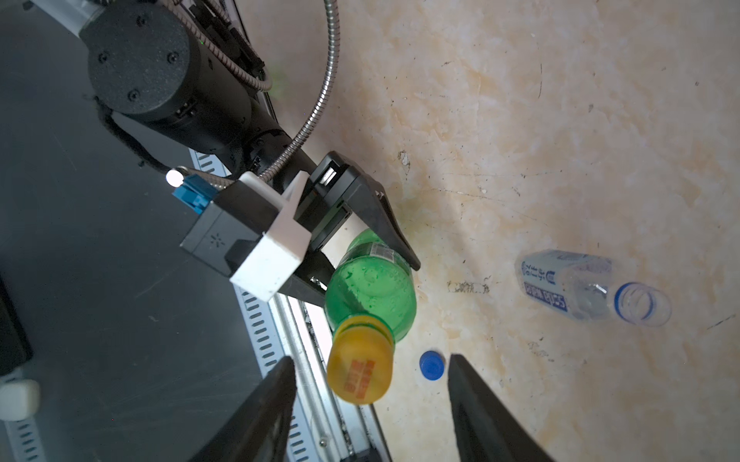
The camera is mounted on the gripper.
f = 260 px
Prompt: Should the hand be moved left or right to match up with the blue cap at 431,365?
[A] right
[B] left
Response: A

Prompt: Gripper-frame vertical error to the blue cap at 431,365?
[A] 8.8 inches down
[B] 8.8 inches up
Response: A

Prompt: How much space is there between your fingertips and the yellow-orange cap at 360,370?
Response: 0.9 inches

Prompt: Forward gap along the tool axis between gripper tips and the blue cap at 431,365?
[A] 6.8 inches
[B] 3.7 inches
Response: A

